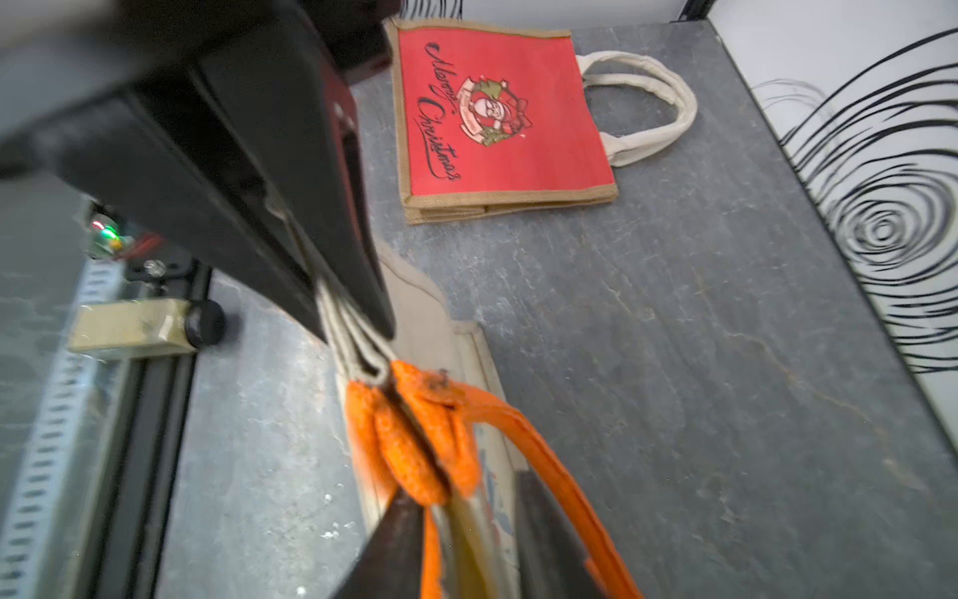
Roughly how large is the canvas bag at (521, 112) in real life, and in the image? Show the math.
True size ~ 37.8 cm
Opposite edges: (396, 122), (695, 99)
Size in the image = sqrt((695 - 396)**2 + (122 - 99)**2) = 300 px
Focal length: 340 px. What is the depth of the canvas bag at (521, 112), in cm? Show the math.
Distance from the camera = focal length * true size / size in the image = 340 * 37.8 / 300 = 42.8 cm
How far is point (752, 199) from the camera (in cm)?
40.9
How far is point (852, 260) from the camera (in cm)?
40.2
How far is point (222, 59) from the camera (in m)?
0.061
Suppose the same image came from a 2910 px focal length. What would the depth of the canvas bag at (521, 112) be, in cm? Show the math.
Distance from the camera = focal length * true size / size in the image = 2910 * 37.8 / 300 = 366.7 cm
